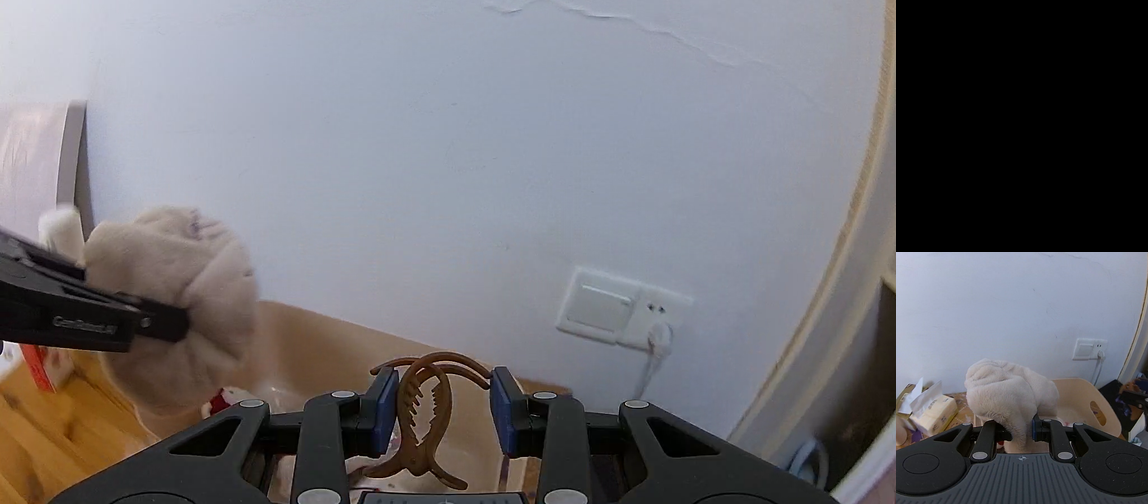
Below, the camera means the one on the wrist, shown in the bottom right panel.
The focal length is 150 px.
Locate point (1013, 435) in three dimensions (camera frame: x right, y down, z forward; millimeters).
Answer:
(-7, 45, 107)

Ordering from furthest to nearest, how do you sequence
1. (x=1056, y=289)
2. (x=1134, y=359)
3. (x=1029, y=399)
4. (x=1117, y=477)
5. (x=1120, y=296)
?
(x=1134, y=359) > (x=1120, y=296) > (x=1056, y=289) > (x=1029, y=399) > (x=1117, y=477)

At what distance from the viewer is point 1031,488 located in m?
0.04

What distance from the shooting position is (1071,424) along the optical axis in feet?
1.24

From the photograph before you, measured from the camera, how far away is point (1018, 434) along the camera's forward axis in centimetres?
10.9

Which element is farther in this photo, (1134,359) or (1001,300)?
(1134,359)

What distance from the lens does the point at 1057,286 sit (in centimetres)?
34.6

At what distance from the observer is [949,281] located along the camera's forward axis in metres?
0.27

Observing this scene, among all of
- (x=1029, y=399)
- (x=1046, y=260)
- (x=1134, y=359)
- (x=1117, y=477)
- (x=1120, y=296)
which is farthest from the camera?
(x=1134, y=359)

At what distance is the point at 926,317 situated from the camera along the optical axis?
0.30 metres

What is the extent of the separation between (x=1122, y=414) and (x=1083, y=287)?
521 millimetres

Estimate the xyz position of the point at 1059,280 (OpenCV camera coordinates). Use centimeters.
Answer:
(10.7, -27.9, 33.5)

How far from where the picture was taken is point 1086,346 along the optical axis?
50.0cm

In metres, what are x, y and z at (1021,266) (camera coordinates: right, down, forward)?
(-0.002, -0.285, 0.291)

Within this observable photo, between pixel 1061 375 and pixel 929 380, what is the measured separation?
48.4 centimetres

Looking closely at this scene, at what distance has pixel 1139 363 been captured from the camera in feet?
2.12

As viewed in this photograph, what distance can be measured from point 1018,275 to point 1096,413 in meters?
0.42

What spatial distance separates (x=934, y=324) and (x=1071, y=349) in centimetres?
44.8

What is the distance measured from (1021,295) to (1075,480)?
0.40m

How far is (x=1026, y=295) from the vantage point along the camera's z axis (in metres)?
0.34

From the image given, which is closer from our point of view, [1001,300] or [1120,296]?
[1001,300]

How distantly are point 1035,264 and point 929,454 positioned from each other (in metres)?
0.42

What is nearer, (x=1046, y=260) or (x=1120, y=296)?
(x=1046, y=260)
